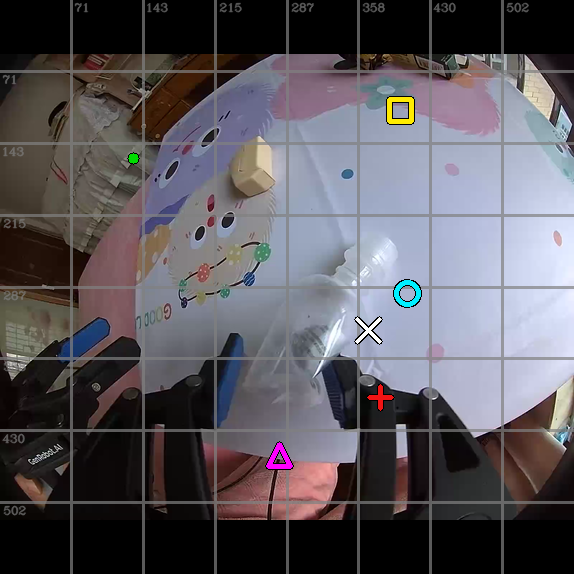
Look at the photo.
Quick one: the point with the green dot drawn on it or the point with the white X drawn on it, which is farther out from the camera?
The point with the green dot drawn on it.
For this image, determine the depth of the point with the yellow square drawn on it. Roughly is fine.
17 cm.
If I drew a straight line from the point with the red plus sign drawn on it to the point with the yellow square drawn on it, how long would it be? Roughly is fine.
29 cm.
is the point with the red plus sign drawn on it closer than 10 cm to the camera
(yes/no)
Yes.
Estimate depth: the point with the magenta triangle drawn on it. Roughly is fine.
16 cm.
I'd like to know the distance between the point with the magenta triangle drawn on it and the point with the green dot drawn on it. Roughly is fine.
178 cm.
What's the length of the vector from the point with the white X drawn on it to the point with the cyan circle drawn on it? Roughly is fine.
4 cm.
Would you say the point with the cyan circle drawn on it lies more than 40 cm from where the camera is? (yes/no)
No.
